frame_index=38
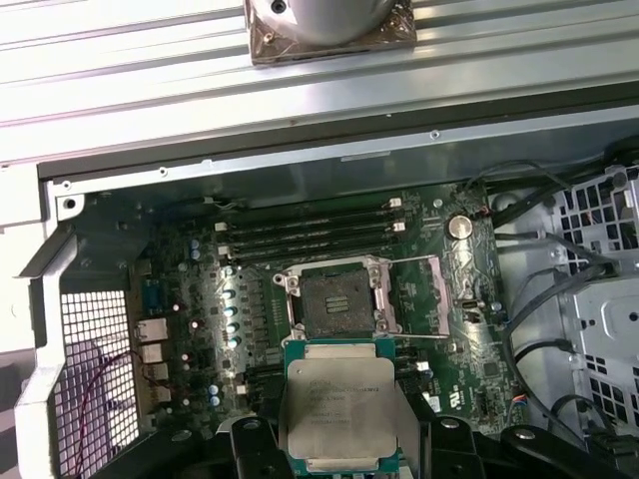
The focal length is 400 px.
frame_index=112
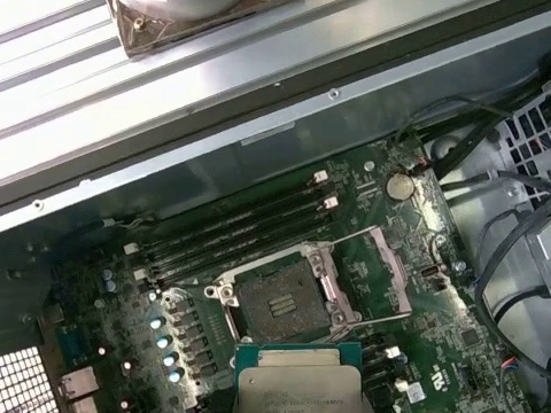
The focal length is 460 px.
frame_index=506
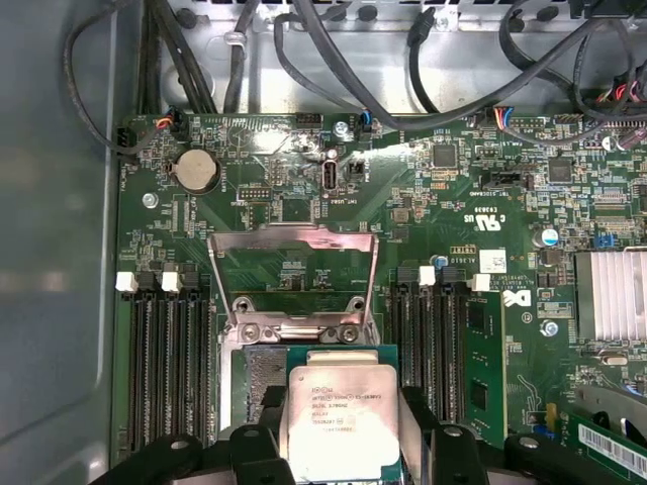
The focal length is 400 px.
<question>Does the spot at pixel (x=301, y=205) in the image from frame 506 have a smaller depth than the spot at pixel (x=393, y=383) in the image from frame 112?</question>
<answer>Yes.</answer>
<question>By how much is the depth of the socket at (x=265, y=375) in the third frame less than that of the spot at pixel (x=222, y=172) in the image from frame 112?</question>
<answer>94 millimetres.</answer>
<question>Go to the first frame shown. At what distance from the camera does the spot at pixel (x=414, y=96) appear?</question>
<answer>373 millimetres.</answer>
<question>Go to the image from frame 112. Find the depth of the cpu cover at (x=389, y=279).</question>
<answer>337 millimetres.</answer>
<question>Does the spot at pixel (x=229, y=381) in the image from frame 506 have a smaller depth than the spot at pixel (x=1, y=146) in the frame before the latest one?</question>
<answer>Yes.</answer>
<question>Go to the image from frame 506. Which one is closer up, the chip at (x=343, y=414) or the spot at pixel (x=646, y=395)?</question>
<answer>The chip at (x=343, y=414).</answer>
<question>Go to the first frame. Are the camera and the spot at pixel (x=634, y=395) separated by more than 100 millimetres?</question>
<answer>Yes.</answer>
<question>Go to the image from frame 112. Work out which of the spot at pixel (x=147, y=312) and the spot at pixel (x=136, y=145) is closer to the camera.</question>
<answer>The spot at pixel (x=136, y=145).</answer>
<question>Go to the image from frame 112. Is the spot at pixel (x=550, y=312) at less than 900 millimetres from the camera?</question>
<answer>Yes.</answer>
